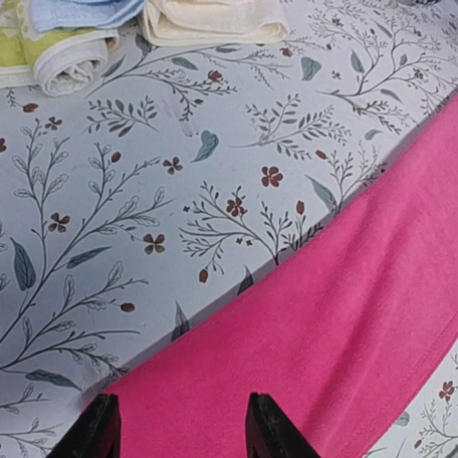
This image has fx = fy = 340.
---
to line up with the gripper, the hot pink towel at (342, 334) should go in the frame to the left.
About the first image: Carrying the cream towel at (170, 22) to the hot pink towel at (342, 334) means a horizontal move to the right in the frame.
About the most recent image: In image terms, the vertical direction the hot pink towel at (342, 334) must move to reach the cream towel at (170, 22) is up.
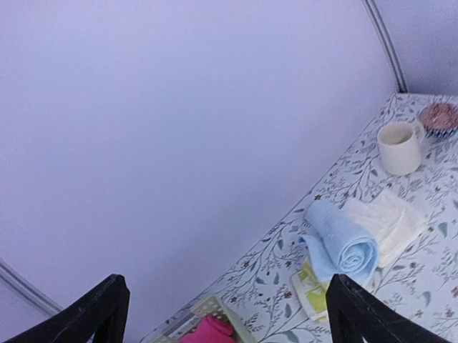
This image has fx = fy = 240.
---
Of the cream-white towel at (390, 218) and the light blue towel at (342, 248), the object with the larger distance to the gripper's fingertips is the cream-white towel.
